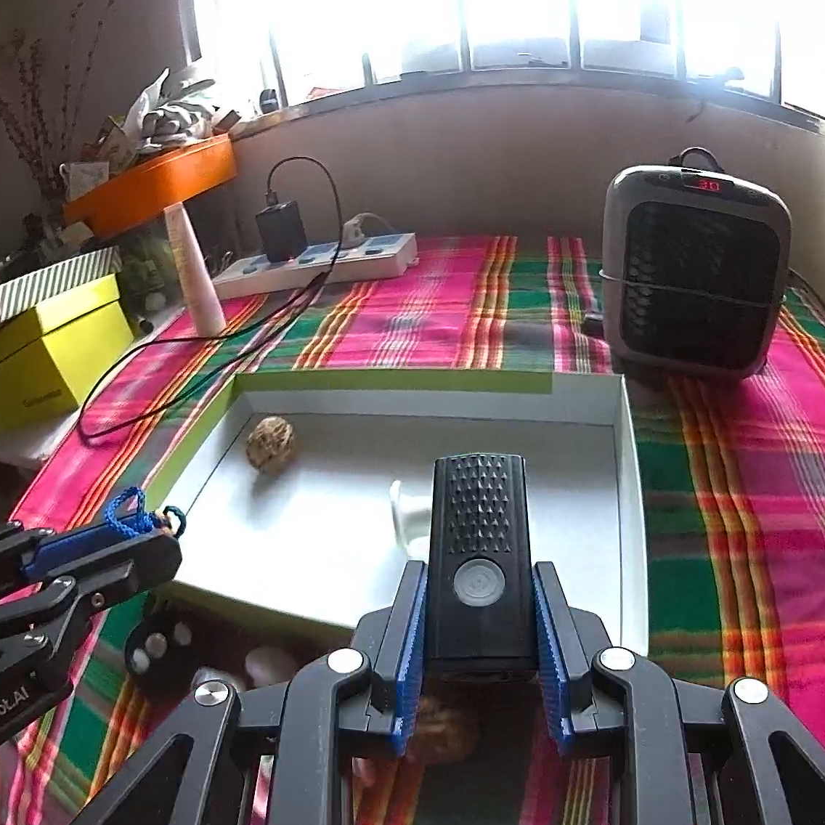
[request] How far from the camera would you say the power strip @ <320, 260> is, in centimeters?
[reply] About 42.9 centimeters.
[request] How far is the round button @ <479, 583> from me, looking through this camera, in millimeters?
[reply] Maybe 109 millimeters.
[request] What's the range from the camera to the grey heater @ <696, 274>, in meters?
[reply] 0.218 meters or so.
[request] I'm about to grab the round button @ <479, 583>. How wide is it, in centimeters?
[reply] Best guess: 1.3 centimeters.
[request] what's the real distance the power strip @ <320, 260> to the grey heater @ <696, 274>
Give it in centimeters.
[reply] Around 37.9 centimeters, point to point.
